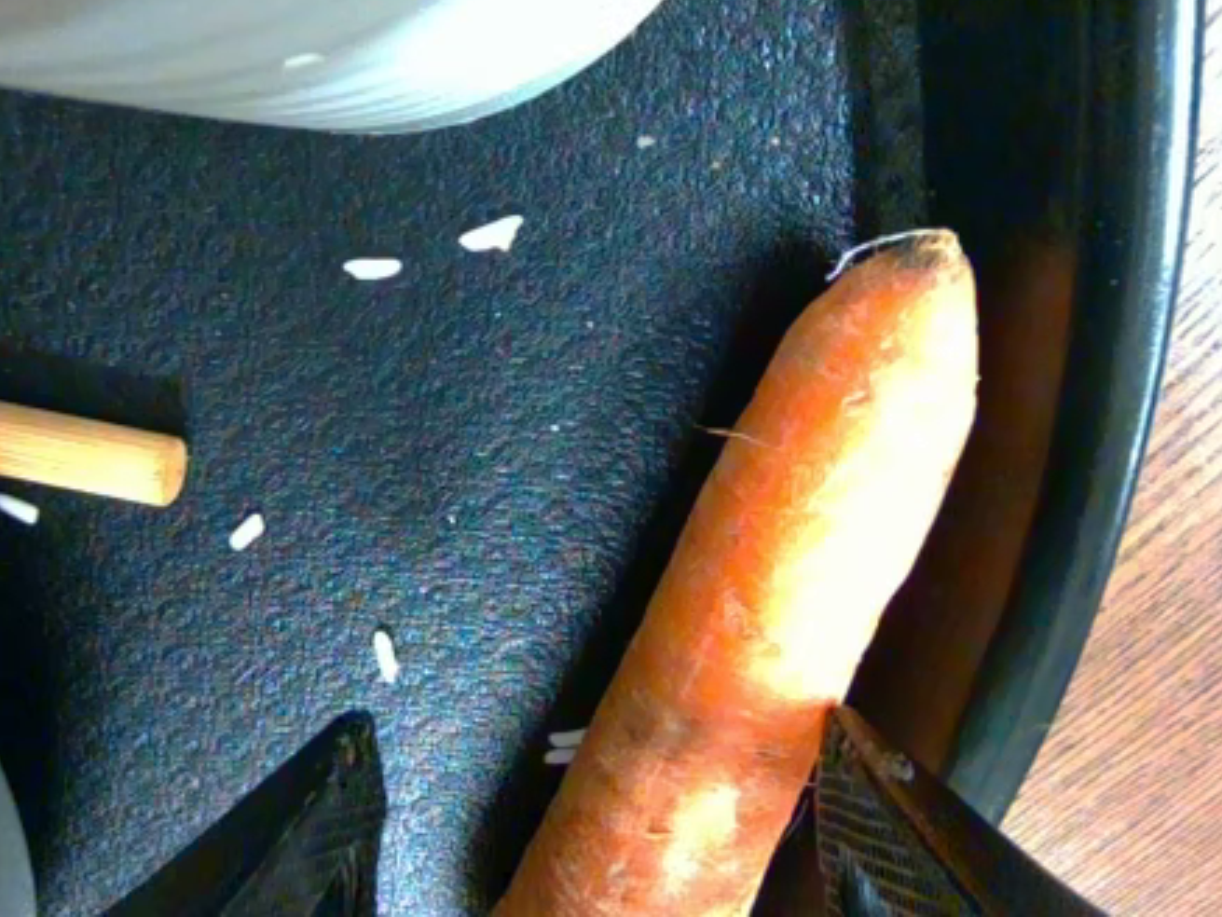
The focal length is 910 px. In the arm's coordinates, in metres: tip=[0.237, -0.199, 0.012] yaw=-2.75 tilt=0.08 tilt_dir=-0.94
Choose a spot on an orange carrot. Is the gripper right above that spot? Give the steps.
Orange carrot: at (784, 568)
Where the gripper would land: (597, 691)
Gap right in the image ~ 0.019 m
Gap up in the image ~ 0.019 m
Image right, in the arm's axes = (cos(yaw), sin(yaw)) = (cos(-2.75), sin(-2.75)) = (-0.924, -0.382)
Image up, in the arm's axes = (-sin(yaw), cos(yaw)) = (0.382, -0.924)
Move = gap right * image right + gap up * image up = 0.019 * (-0.924, -0.382) + 0.019 * (0.382, -0.924) = (-0.010, -0.025) m
Target = tip + move = (0.237, -0.199) + (-0.010, -0.025) = (0.227, -0.224) m
Distance to move = sqrt((-0.010)**2 + (-0.025)**2) = 0.027 m
Lined up (within 0.02 m)? 0.027 >= 0.02, so no
